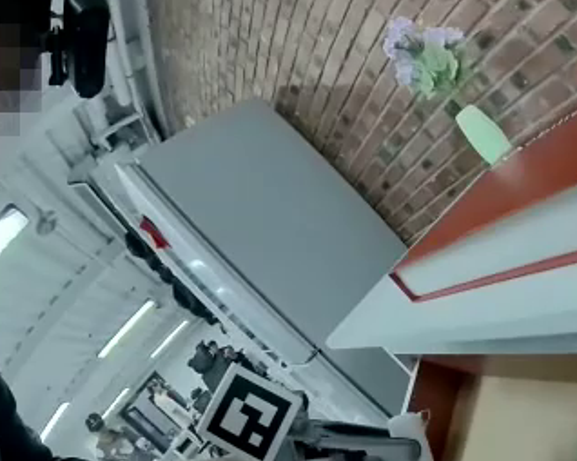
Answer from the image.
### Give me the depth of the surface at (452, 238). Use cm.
14.9 cm.

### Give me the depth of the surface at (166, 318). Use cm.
500.7 cm.

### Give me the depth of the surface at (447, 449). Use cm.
30.7 cm.

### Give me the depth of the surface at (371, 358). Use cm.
77.3 cm.

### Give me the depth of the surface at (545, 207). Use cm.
8.9 cm.

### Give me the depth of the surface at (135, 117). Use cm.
199.1 cm.

